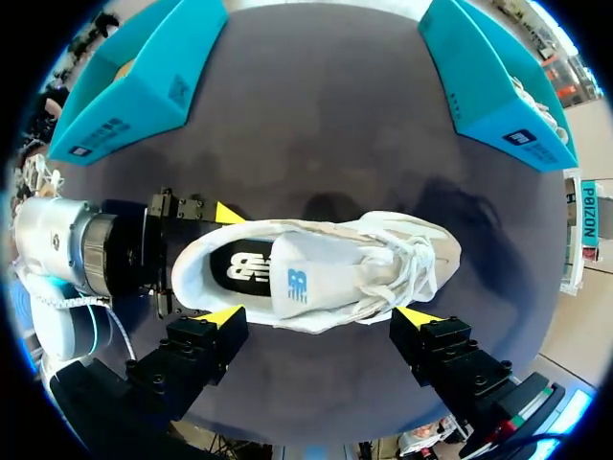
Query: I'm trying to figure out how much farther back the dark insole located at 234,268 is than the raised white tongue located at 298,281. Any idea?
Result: 5.9cm.
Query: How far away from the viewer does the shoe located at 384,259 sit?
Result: The shoe located at 384,259 sits about 14.2cm away.
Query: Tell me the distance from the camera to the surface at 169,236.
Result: Approximately 22.3cm.
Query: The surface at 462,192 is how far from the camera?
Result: Maybe 24.0cm.
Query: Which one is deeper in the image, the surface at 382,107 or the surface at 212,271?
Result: The surface at 382,107 is more distant.
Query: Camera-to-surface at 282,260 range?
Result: Roughly 12.8cm.
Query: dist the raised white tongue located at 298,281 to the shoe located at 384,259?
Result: Close to 6.4cm.
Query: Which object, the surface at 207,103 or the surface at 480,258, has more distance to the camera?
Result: That would be the surface at 480,258.
